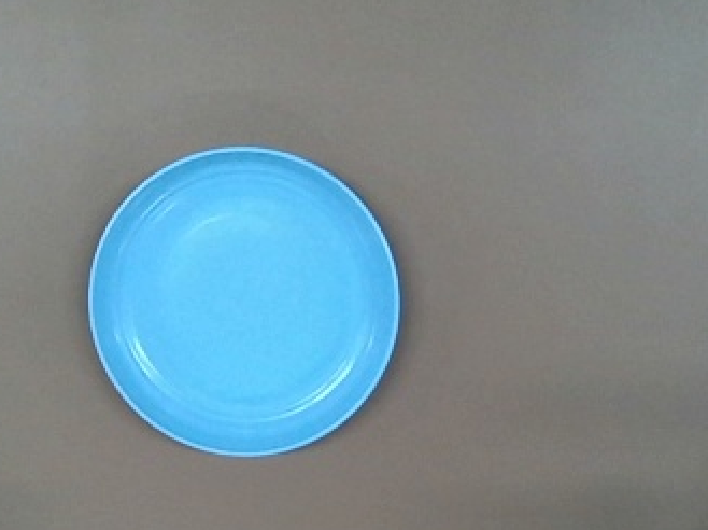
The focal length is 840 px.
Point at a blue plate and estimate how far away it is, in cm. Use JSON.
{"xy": [242, 302], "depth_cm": 55.0}
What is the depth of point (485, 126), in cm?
52.4
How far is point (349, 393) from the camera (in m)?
0.552
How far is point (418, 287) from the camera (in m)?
0.548
